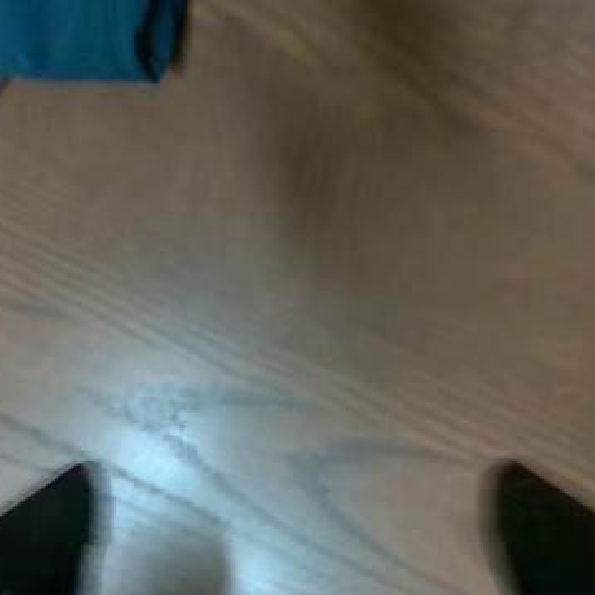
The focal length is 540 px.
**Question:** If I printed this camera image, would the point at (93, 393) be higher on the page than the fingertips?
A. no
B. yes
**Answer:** B

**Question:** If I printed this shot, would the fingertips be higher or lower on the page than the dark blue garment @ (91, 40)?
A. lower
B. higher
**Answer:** A

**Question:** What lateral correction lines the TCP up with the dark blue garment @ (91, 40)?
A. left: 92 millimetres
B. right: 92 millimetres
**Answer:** A

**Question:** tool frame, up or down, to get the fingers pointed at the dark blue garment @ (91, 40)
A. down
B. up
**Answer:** B

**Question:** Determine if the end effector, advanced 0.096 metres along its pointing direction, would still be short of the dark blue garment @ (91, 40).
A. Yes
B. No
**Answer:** A

